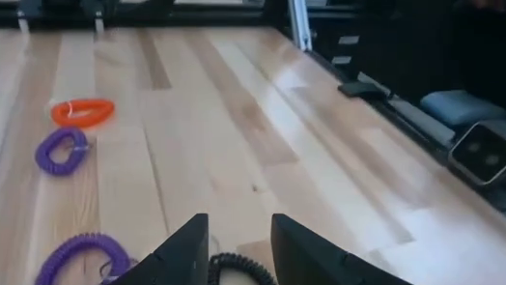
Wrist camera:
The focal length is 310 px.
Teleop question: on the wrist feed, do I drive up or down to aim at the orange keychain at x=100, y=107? up
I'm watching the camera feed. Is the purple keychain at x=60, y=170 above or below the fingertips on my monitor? above
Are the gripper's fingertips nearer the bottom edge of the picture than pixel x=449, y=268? no
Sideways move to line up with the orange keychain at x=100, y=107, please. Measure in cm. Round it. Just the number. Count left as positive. 13
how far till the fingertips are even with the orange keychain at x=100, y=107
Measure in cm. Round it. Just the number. 23
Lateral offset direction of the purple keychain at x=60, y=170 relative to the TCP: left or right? left
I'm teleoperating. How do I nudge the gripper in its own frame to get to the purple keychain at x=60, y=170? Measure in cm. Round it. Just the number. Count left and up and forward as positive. (13, -3, 14)
